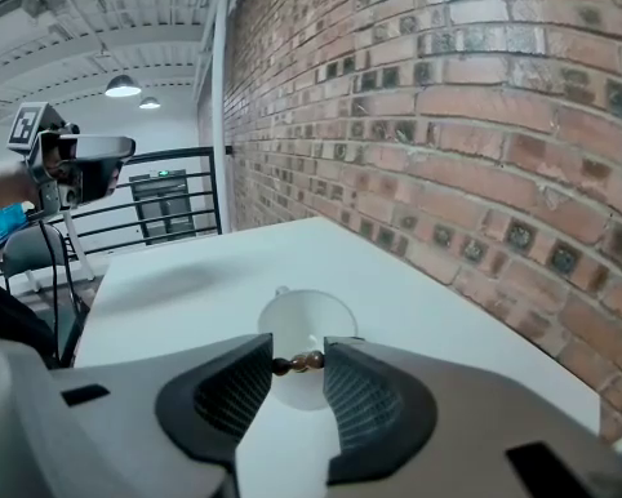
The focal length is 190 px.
(1) Next, the distance between point (307, 102) and the thin brown spoon @ (300, 363).
a: 132 mm
b: 731 mm
c: 234 mm
d: 414 mm
Solution: b
(2) Next, the distance between point (404, 147) and point (160, 271).
a: 2296 mm
b: 1134 mm
c: 560 mm
Solution: c
(3) Next, the distance between point (355, 214) and point (221, 70).
a: 1553 mm
b: 4024 mm
c: 6477 mm
d: 2499 mm
Solution: a
